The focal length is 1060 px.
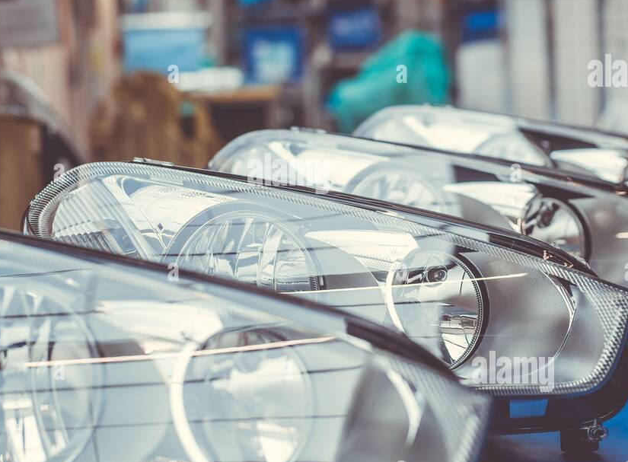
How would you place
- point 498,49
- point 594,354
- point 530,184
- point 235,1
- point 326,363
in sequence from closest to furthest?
point 326,363
point 594,354
point 530,184
point 498,49
point 235,1

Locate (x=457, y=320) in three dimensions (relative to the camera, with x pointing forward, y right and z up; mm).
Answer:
(1346, 181, -113)

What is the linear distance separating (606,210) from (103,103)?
16.6ft

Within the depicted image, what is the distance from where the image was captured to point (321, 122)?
8.93 metres

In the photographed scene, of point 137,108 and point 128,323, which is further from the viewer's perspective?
point 137,108

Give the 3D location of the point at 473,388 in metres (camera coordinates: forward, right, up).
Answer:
(1.08, 0.16, -0.16)

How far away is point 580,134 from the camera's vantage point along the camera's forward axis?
213 centimetres

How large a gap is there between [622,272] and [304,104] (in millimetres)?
7657

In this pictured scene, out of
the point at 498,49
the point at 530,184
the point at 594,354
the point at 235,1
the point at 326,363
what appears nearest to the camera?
the point at 326,363

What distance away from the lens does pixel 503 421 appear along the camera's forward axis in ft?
4.03

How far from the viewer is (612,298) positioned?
1.26m

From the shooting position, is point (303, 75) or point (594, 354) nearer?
point (594, 354)

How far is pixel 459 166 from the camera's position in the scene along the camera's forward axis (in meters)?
1.72

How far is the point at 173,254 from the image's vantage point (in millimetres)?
1329

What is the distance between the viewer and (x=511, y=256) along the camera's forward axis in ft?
4.24

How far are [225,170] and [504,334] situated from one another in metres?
0.61

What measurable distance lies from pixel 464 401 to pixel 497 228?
1.37 ft

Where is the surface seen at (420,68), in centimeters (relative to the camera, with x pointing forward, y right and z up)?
(639, 64, 98)

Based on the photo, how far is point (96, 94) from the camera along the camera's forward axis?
7.77 metres

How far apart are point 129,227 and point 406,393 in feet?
1.70

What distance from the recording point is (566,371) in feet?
4.10

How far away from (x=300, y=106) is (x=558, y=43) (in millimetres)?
3288
